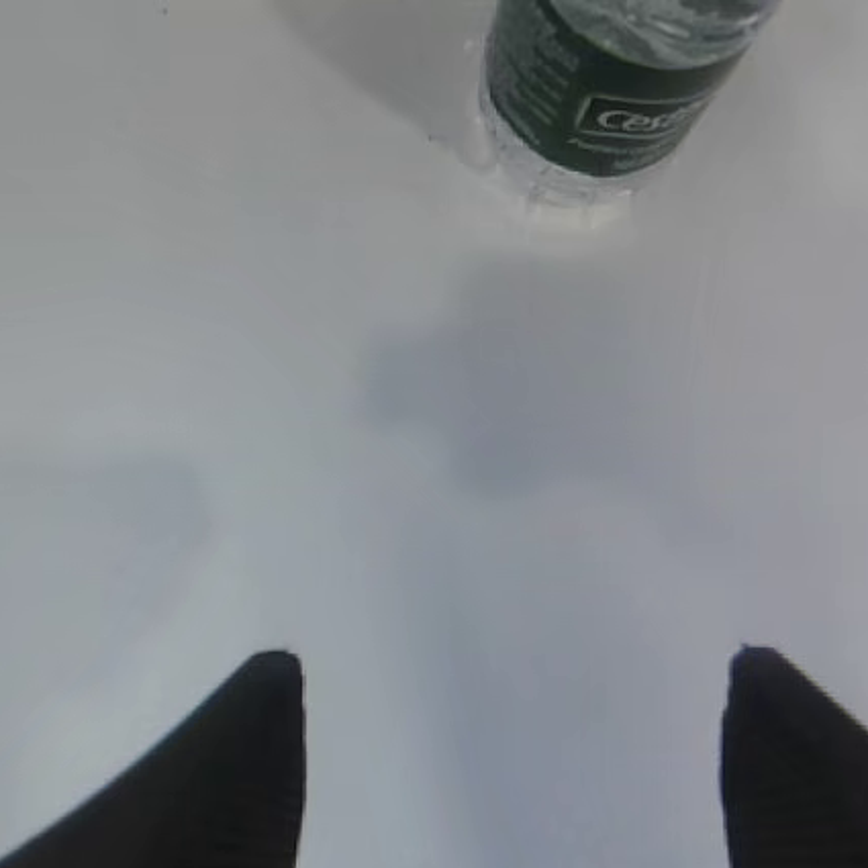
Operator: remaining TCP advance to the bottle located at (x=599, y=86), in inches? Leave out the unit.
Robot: 4.2
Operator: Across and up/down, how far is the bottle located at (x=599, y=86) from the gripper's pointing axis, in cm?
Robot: 1.7 to the right, 7.0 up
